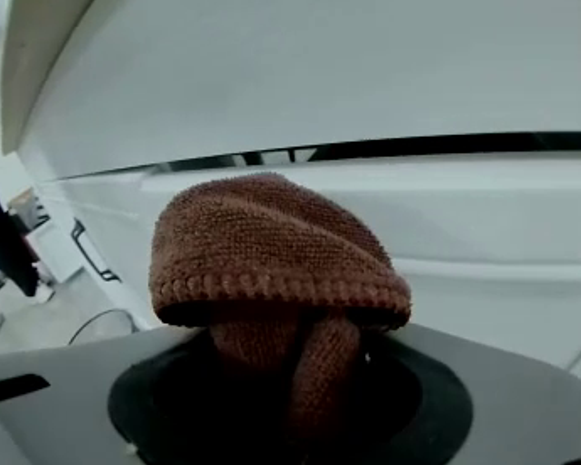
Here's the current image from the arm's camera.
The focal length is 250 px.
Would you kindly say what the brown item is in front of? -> The brown item is in front of a large white panelled surface.
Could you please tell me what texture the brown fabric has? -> Nubby, like terry cloth
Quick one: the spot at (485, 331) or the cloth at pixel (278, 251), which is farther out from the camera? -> the spot at (485, 331)
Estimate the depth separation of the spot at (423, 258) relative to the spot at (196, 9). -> around 2.6 cm
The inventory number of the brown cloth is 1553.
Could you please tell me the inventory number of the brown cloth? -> The inventory number of the brown cloth is 1553.
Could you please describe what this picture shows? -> A brown textured cloth is bunched up at the gripper in front of a large, smooth white surface with a dark horizontal gap, with a cluttered floor area visible at the left.
